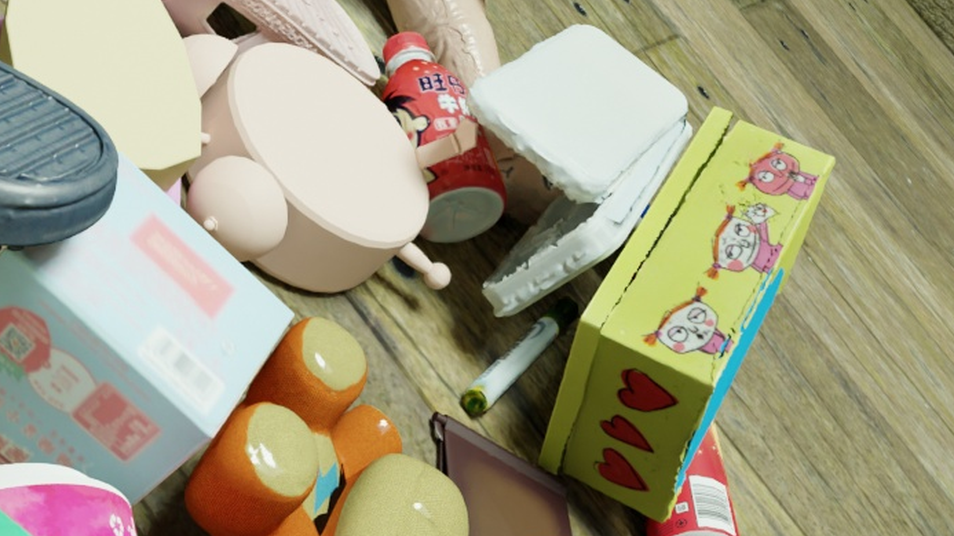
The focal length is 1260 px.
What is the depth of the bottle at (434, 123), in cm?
77.3
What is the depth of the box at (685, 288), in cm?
71.4
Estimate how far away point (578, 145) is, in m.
0.69
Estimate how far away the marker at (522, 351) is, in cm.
72.9
